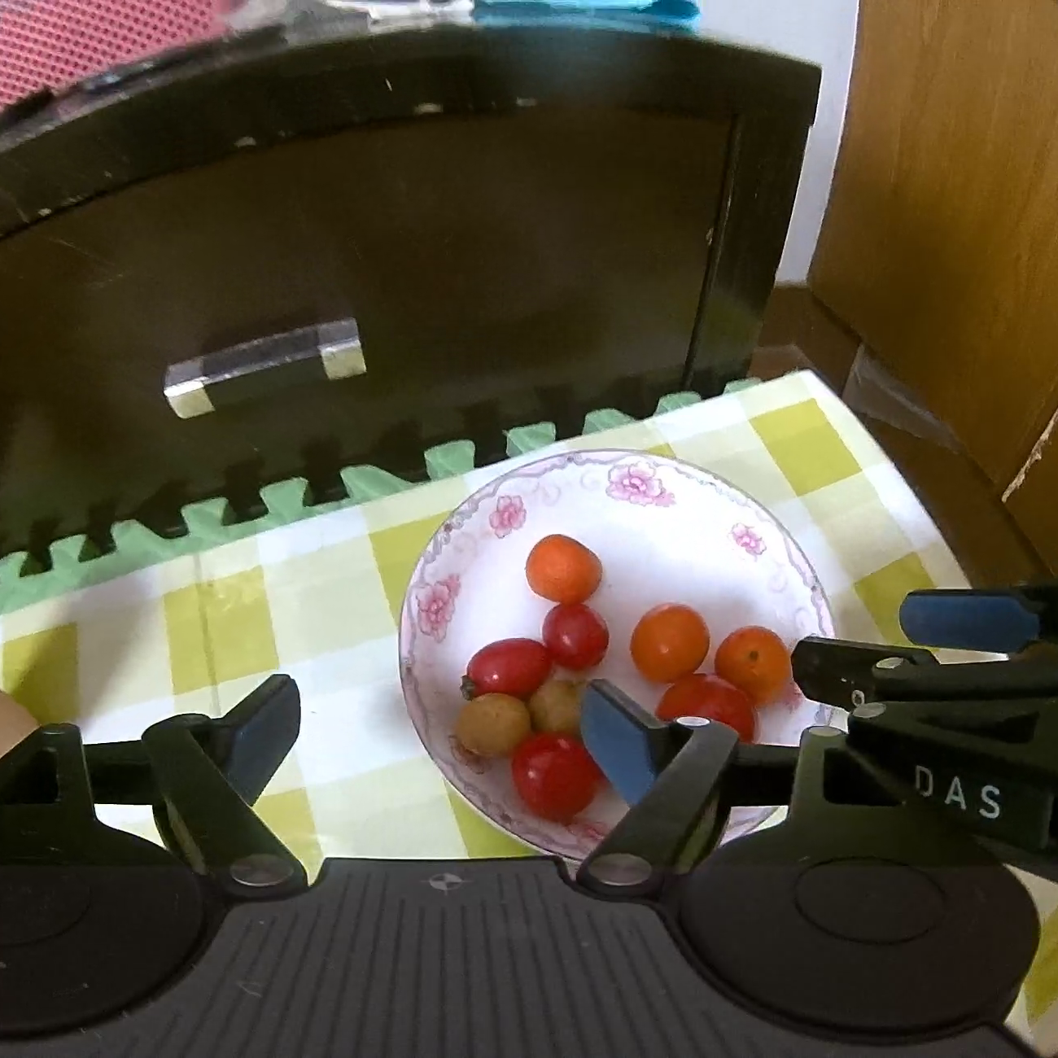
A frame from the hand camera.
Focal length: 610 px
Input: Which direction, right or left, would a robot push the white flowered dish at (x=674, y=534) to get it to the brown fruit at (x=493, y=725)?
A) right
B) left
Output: B
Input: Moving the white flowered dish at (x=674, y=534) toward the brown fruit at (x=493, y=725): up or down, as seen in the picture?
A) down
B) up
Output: A
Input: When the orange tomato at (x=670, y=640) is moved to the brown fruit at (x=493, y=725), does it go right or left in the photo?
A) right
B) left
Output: B
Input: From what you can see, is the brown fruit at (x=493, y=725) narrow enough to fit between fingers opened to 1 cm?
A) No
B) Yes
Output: A
